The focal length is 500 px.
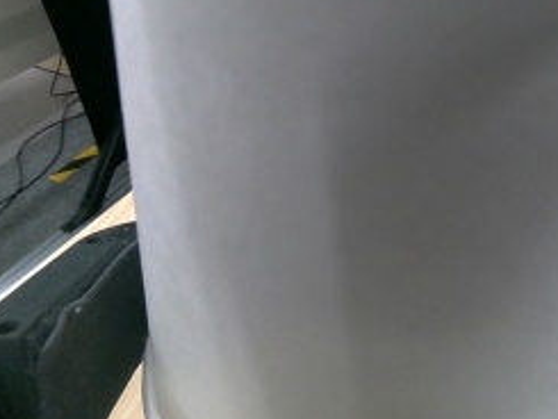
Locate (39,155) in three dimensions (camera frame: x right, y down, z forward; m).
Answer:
(-0.756, -0.171, 1.652)

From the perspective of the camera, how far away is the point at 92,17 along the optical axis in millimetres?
1113

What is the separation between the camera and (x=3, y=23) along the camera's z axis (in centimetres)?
145.7

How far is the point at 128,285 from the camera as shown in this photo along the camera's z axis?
0.081 meters

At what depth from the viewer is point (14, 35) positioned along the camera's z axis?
1506 millimetres

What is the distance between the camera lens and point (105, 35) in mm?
1149

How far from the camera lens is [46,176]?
1.574 metres

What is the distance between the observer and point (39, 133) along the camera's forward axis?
174.1 cm

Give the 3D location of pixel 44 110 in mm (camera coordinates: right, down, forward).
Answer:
(-821, -350, 1829)

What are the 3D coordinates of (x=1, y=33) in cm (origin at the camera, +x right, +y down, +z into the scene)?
(-77.5, -49.6, 146.5)

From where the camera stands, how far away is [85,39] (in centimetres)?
114.8

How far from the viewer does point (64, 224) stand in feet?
4.691
